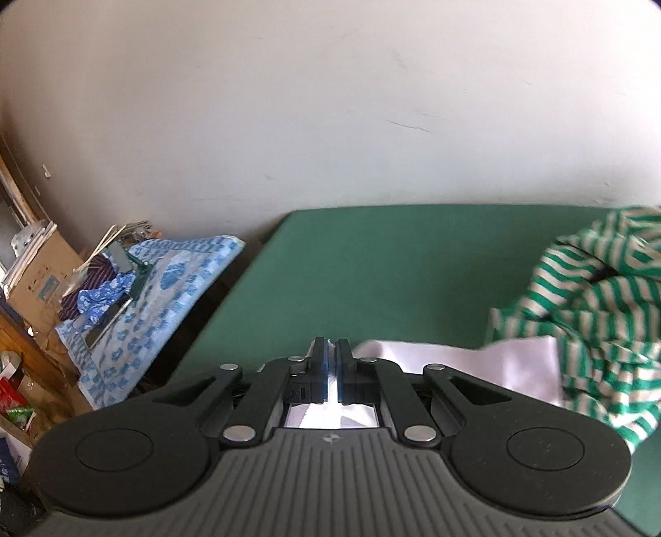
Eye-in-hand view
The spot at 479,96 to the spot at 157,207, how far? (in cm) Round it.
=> 83
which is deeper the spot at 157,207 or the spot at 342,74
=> spot at 157,207
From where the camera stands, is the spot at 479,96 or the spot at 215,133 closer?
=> spot at 479,96
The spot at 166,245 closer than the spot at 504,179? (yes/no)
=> no
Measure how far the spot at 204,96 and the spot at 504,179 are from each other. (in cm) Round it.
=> 52
